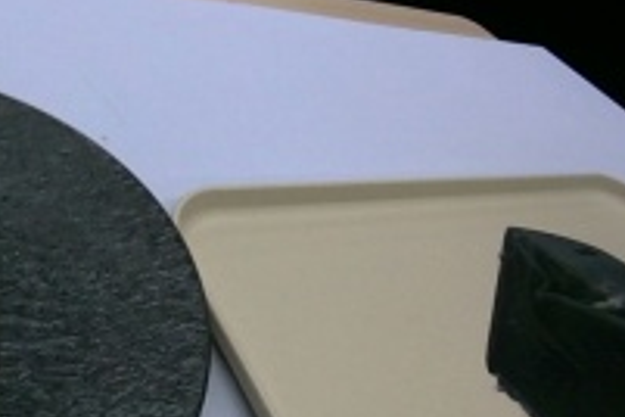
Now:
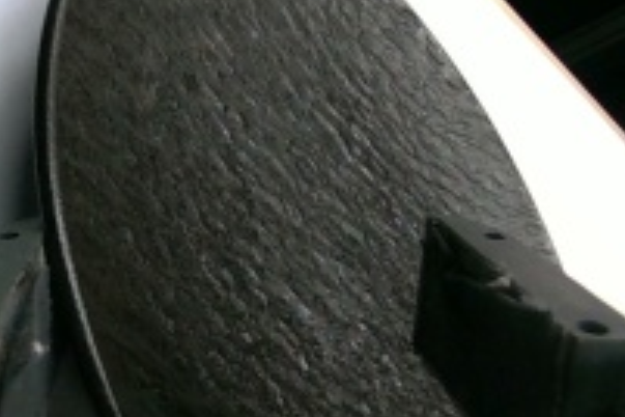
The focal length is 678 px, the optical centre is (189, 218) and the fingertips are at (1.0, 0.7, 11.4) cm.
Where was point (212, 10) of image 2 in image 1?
out of view
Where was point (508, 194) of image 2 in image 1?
[80, 160]
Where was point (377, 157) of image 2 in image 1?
out of view
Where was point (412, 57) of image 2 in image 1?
out of view
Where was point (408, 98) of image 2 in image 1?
out of view
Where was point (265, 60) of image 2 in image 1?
out of view
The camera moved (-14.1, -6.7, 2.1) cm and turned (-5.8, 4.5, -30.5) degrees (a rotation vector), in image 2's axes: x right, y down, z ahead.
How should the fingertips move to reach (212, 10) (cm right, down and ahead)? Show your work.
Match in image 1: out of view, so can't triangulate
Estimated depth ≈ 15.7 cm
Right of the camera = (x − centre x) × depth / focal length = (212 − 189) × 15.7 / 678 = 0.5 cm
Down from the camera = (y − centre y) × depth / focal length = (10 − 218) × 15.7 / 678 = -4.8 cm
From the fingertips = (right, down, depth) − fingertips = (0.5, -4.8, 15.7) − (1.0, 0.7, 11.4) = (-0.5, -5.5, 4.3) cm
Between the fingers? no
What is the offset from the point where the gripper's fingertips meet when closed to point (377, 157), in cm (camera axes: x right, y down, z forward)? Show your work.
Match in image 1: out of view, so can't triangulate
Estimated depth ≈ 18.9 cm
Right of the camera = (x − centre x) × depth / focal length = (377 − 189) × 18.9 / 678 = 5.2 cm
Down from the camera = (y − centre y) × depth / focal length = (157 − 218) × 18.9 / 678 = -1.7 cm
From the fingertips = (right, down, depth) − fingertips = (5.2, -1.7, 18.9) − (1.0, 0.7, 11.4) = (4.2, -2.4, 7.5) cm
Between the fingers? no
